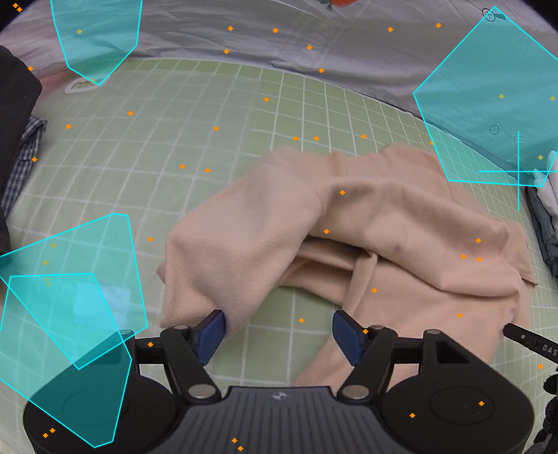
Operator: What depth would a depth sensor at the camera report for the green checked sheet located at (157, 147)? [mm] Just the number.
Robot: 262
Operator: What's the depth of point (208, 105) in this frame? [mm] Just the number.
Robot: 306
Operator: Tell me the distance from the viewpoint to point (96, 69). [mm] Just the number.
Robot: 310
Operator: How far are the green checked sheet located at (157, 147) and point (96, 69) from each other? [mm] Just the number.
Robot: 316
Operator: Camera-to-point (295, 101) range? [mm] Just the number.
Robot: 348
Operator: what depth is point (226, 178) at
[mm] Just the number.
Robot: 263
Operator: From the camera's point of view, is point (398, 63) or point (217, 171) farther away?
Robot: point (398, 63)
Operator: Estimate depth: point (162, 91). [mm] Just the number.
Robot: 305
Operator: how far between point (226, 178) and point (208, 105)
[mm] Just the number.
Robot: 137
